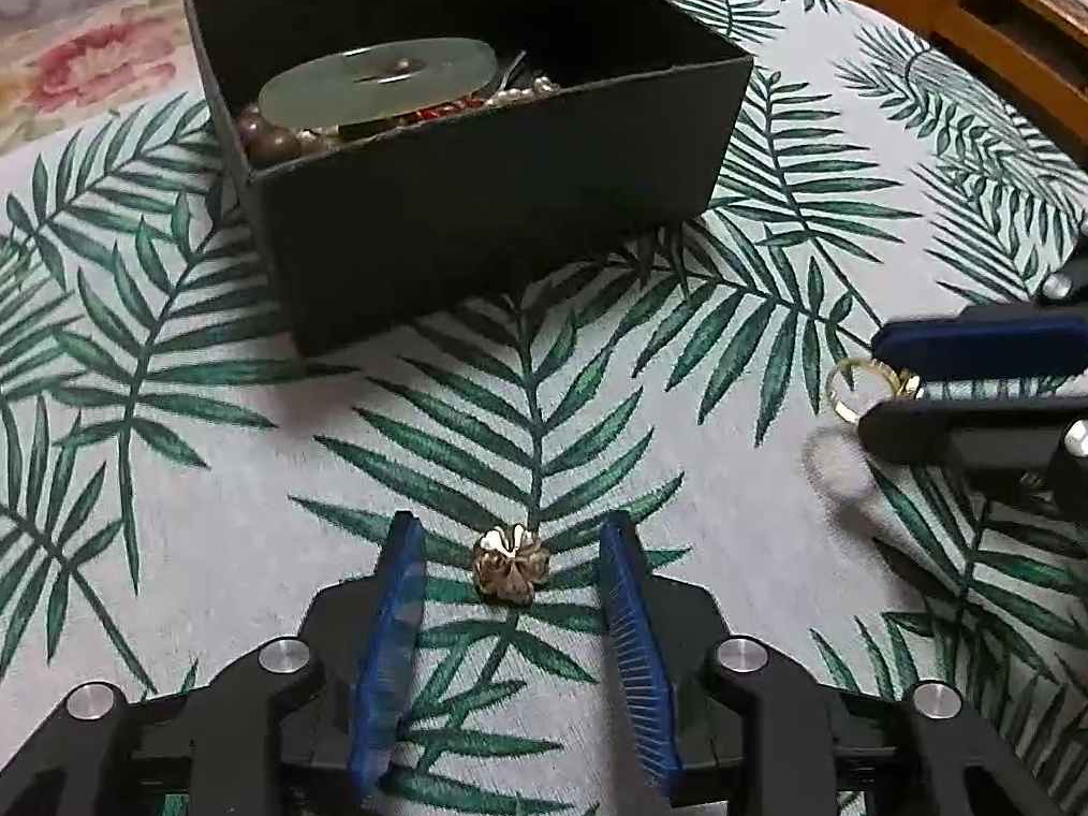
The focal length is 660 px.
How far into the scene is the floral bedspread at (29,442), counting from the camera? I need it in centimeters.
13.4 centimeters

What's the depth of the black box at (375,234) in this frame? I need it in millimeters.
134 millimeters

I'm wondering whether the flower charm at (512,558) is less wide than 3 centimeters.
yes

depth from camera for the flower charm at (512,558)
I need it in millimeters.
124 millimeters

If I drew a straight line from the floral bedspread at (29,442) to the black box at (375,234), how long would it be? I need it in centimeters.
10.5 centimeters

